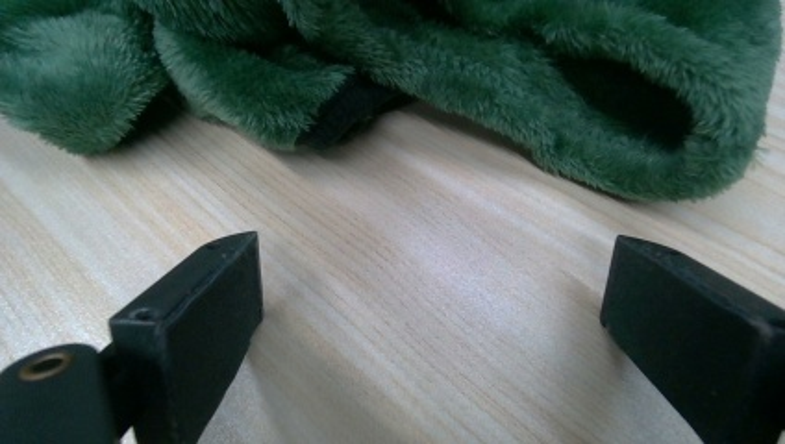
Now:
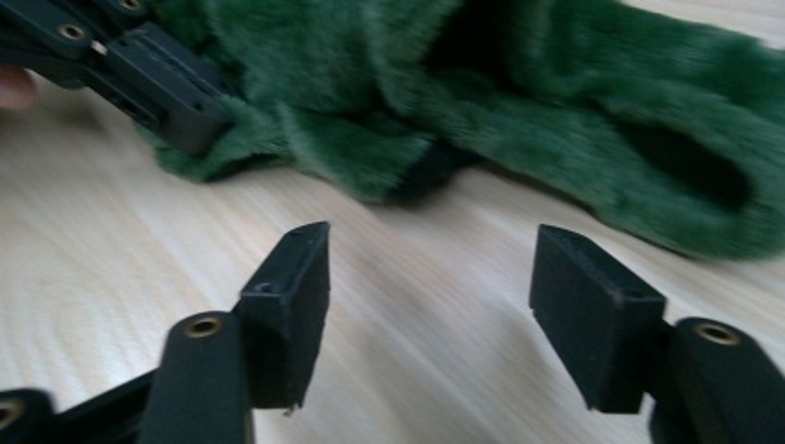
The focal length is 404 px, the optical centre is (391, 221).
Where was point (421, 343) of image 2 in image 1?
[342, 305]
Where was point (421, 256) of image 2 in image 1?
[343, 210]
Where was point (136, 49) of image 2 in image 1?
moved
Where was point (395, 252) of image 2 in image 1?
[314, 207]
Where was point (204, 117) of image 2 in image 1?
moved
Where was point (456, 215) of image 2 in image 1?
[383, 164]
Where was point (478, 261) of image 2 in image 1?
[407, 213]
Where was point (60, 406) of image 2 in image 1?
out of view
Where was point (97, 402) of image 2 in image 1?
on the gripper
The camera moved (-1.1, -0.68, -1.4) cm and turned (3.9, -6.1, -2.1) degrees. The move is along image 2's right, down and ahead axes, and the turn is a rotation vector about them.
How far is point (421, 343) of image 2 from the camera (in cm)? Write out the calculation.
Same point in image 1: (342, 305)
Lens distortion: small
Corrected for the turn = (342, 305) rotated by (-3.9, 6.1, 2.1) degrees = (381, 332)
Parallax in x = 381 - 421 = -40 px
Pixels from centre = 381 - 391 = -10 px
Depth = (focal length * move right - pixels from centre * move ahead) / parallax = (404 * (-1.1) - (-10) * (-1.4)) / (-40) = (-444.4 - 14) / (-40) = -458.4 / (-40) = 11.5 cm
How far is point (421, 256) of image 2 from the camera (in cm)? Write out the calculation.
Same point in image 1: (343, 210)
Lens distortion: small
Corrected for the turn = (343, 210) rotated by (-3.9, 6.1, 2.1) degrees = (386, 237)
Parallax in x = 386 - 421 = -35 px
Pixels from centre = 386 - 391 = -5 px
Depth = (focal length * move right - pixels from centre * move ahead) / parallax = (404 * (-1.1) - (-5) * (-1.4)) / (-35) = (-444.4 - 7) / (-35) = -451.4 / (-35) = 12.9 cm
